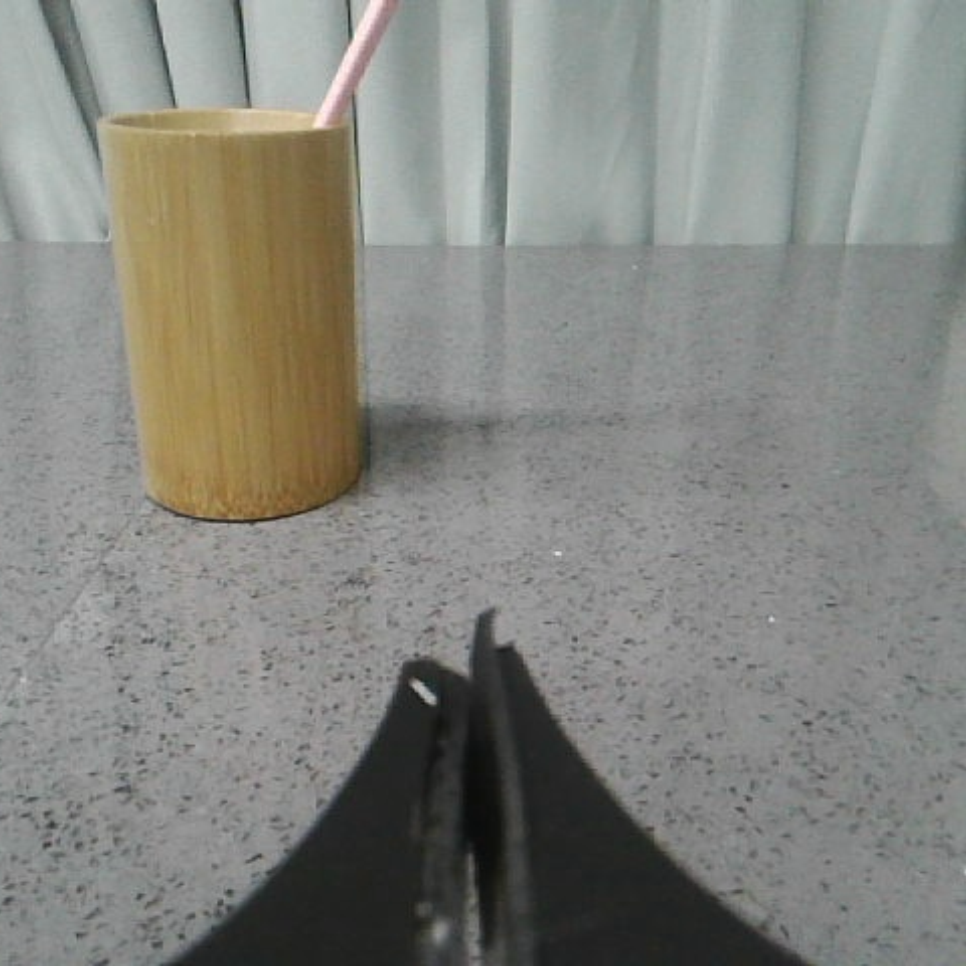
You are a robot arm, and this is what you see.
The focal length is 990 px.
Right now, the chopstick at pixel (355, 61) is 26.5 centimetres from the gripper tips.
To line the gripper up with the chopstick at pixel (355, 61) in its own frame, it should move 3.5 centimetres to the left and 7.9 centimetres up.
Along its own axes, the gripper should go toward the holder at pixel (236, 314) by 7.1 centimetres to the left and 0.3 centimetres up.
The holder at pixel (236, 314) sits 31.6 centimetres from the camera.
